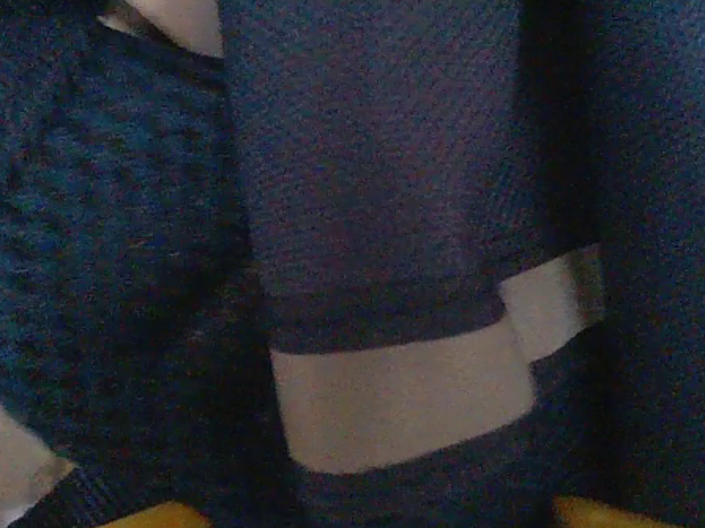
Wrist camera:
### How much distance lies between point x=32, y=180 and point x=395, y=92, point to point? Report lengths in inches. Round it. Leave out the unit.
2

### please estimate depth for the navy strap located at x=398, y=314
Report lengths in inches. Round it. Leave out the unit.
3

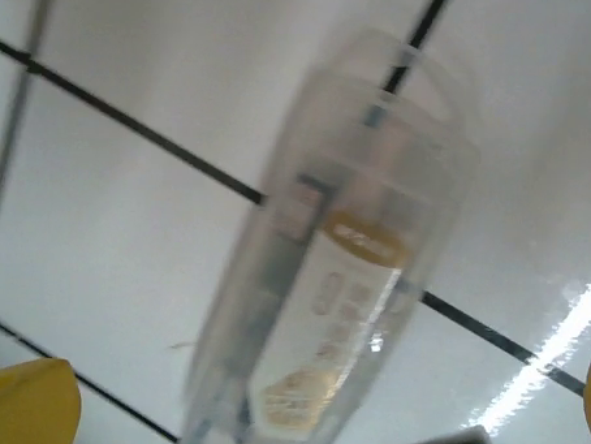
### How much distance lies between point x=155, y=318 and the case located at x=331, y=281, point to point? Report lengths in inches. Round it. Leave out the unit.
3

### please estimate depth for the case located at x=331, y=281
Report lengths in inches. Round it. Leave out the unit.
5

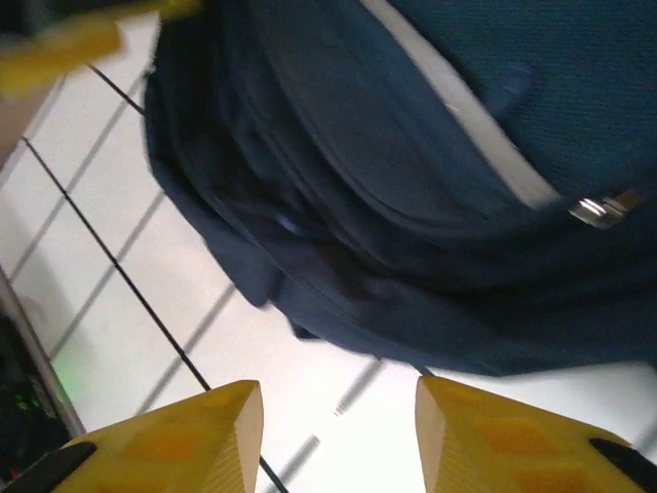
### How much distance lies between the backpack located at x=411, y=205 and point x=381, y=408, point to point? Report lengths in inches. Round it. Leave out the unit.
4

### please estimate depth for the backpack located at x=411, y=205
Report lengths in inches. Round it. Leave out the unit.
6

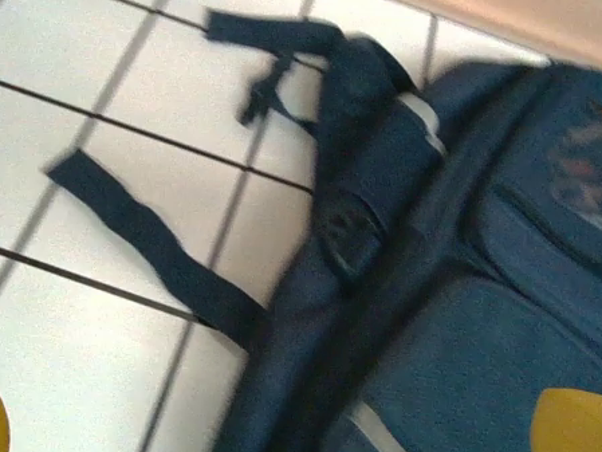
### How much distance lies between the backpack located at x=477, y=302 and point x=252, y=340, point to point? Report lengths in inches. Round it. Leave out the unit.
4

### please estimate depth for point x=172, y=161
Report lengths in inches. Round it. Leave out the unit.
12

